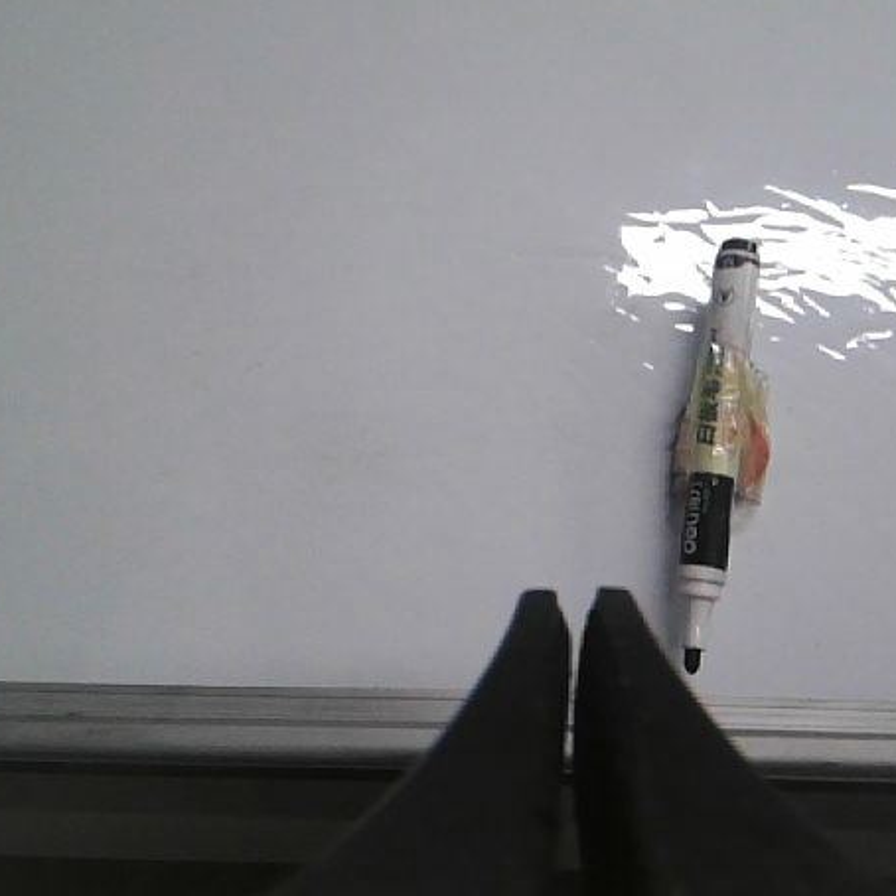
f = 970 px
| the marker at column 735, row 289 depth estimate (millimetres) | 311 |
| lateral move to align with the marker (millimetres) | right by 54 |
